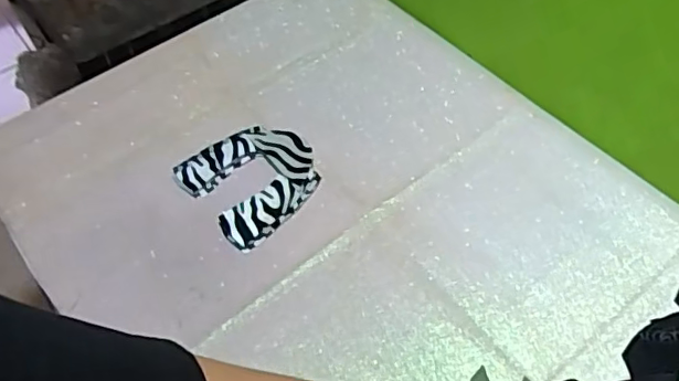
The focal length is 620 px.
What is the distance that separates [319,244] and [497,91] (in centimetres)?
32.3

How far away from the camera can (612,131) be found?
2.367ft

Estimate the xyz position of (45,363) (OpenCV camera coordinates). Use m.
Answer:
(-0.113, 0.067, 0.245)

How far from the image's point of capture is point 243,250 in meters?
0.689

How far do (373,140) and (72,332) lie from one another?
542 millimetres

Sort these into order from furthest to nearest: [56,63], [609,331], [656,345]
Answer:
[56,63] → [609,331] → [656,345]

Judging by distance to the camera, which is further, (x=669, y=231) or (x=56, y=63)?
(x=56, y=63)

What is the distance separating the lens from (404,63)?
34.18 inches

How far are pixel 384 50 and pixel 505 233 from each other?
1.111 ft

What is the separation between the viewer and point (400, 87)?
2.746 feet

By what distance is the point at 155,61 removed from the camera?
2.885 feet

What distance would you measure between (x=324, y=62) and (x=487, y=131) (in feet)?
0.836

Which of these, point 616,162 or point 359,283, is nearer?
point 359,283

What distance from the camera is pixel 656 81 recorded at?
64.6 centimetres

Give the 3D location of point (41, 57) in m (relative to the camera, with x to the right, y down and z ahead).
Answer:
(-0.800, -0.357, 1.721)

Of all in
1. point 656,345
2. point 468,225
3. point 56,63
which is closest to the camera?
point 656,345

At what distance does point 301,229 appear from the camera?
705 mm

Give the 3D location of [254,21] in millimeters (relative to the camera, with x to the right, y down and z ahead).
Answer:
(-124, -249, 929)

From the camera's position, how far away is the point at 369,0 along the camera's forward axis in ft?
3.074

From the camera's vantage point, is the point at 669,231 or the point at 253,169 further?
the point at 253,169

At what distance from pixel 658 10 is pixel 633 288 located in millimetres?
281

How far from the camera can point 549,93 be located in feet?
2.547

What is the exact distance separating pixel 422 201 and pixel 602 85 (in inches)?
9.69
